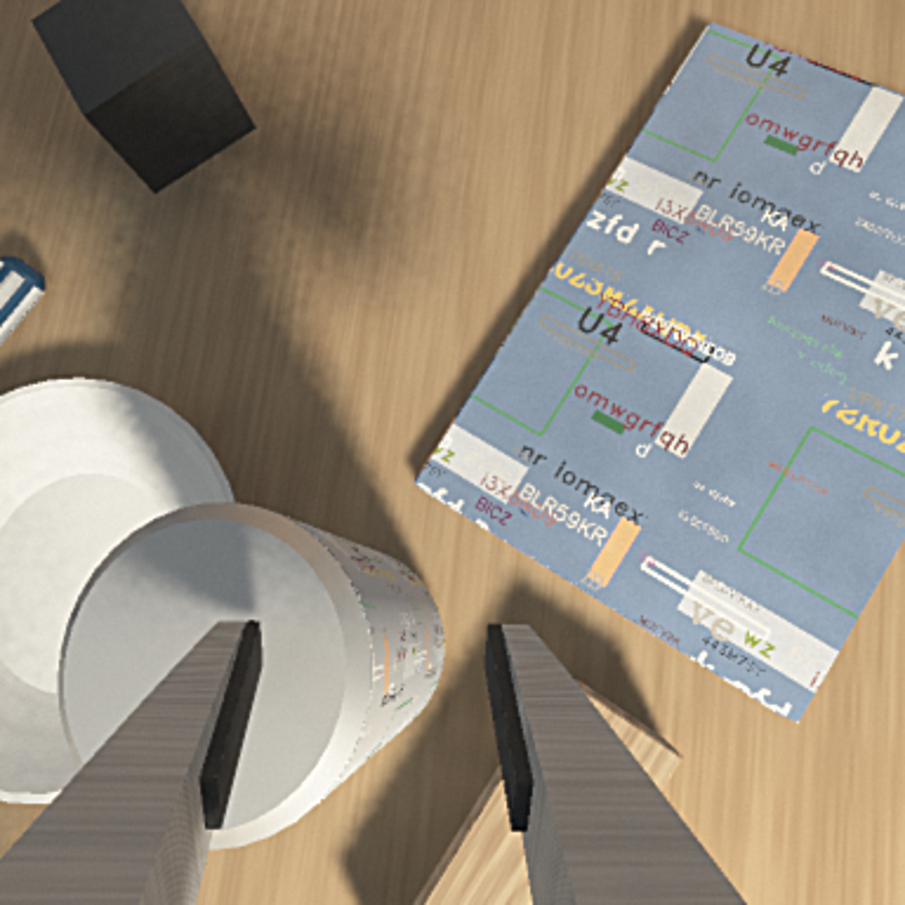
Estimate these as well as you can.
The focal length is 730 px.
Prompt: Which way and how far, horizontally and vertically, to line the fingers up with the block located at x=144, y=83 in cm? Answer in a sentence.
Response: 8.7cm left and 9.9cm up should do it.

Prompt: What lateral correction lines the TCP up with the book in cm? Answer in a sentence.
Response: It's 12.0cm right.

Prompt: Depth reading at the plate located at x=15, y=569 in cm? Tell me briefly.
Response: Depth: 28.4cm.

Prompt: what in-plane offset gets the end effector aligned with the can in the wrist cam view
(in cm) Answer in a sentence.
Response: Adjust 1.3cm left and 0.6cm down.

Prompt: Q: in the gripper's frame, how should the end effector translate to align with point x=724, y=785 in cm? Answer in a sentence.
Response: Slide 10.6cm right and 10.4cm down.

Prompt: Compute the lateral displacement of the plate from the center of the fingertips. (in cm) Tell me briefly.
Response: Estimate: 14.4cm left.

Prompt: In the approach direction, what's the distance between the fingertips and the can in cm? Tell me briefly.
Response: About 0.6cm, forward only.

